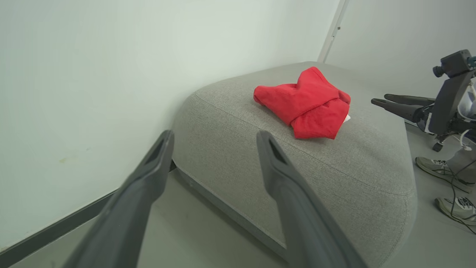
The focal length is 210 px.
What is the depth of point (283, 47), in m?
0.993
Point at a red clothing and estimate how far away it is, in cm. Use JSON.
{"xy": [308, 103], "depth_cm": 41.0}
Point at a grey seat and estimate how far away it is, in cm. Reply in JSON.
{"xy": [355, 168], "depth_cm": 37.0}
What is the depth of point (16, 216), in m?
0.379
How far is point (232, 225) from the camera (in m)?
0.594
